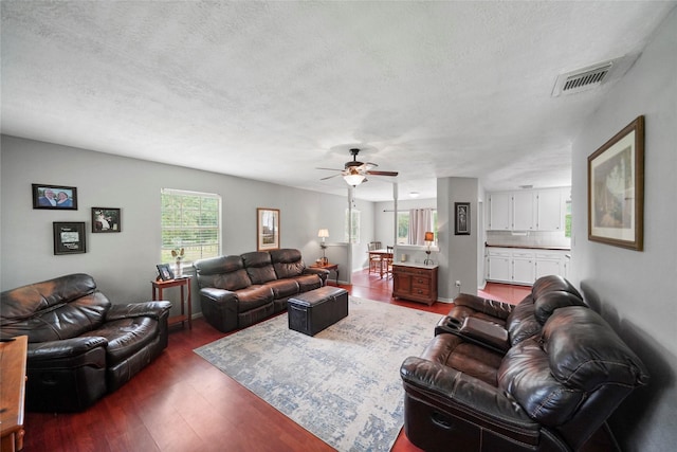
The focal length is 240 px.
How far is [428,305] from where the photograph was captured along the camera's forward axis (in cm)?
476

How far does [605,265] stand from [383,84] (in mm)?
2206

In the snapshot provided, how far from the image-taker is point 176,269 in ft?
12.6

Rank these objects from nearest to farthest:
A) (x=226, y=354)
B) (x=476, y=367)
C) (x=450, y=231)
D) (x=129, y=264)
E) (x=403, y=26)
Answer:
(x=403, y=26)
(x=476, y=367)
(x=226, y=354)
(x=129, y=264)
(x=450, y=231)

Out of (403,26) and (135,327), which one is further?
(135,327)

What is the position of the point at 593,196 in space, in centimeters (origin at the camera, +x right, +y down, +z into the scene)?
(216, -25, 203)

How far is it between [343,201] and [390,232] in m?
2.37

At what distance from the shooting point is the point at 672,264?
44.0 inches

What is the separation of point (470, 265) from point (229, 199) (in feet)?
16.5

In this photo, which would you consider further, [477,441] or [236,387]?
[236,387]

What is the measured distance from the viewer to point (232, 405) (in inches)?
82.4

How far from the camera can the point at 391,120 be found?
7.24 feet

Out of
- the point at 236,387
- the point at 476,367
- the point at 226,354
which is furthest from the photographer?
the point at 226,354

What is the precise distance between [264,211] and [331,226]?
8.16 feet

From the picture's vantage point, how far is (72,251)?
2.96 metres

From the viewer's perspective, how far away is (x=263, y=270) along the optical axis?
4871 mm

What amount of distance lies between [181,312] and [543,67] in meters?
5.13

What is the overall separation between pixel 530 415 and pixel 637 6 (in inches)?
77.1

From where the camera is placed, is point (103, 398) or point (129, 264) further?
point (129, 264)

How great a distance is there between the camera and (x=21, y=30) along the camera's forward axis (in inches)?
47.0

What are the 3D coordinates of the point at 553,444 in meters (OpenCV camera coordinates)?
(1.05, 1.06, 1.17)

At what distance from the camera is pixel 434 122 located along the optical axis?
88.8 inches

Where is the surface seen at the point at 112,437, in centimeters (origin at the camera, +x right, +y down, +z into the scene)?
(-167, 156, 178)
